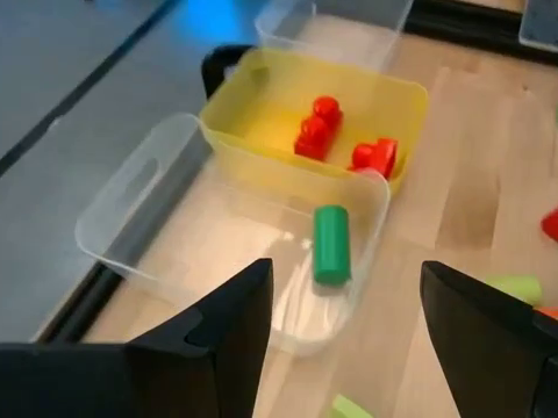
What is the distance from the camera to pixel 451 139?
395mm

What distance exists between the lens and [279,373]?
0.282m

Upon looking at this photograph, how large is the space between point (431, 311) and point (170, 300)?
26.2 centimetres

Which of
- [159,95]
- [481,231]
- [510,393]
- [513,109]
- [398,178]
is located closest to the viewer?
[510,393]

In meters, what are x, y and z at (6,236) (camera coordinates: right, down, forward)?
(-0.941, 0.095, 1.354)

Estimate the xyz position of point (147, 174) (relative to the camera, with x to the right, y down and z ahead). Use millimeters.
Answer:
(-109, -28, 319)

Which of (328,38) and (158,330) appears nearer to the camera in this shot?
(158,330)

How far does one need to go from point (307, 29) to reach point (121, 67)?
1.599 m

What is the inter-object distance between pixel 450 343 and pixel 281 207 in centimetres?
28.1

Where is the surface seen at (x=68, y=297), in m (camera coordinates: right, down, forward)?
(-0.165, 0.070, 0.303)

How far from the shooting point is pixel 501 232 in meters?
0.332

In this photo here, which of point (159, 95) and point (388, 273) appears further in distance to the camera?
point (159, 95)

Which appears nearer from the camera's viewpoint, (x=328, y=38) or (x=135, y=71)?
(x=328, y=38)

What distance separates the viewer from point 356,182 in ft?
0.975

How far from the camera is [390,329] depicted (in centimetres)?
29.3

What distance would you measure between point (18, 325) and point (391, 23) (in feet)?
4.295

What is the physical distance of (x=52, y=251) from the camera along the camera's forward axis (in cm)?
131.1

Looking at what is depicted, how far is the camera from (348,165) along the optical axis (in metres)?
0.384

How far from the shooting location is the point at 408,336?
0.949 ft

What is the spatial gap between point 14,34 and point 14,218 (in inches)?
47.26

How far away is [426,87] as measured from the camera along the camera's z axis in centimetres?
44.2

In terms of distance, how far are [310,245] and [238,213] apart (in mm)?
76

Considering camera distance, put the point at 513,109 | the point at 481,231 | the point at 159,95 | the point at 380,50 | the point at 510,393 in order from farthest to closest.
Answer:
the point at 159,95 > the point at 380,50 > the point at 513,109 > the point at 481,231 > the point at 510,393
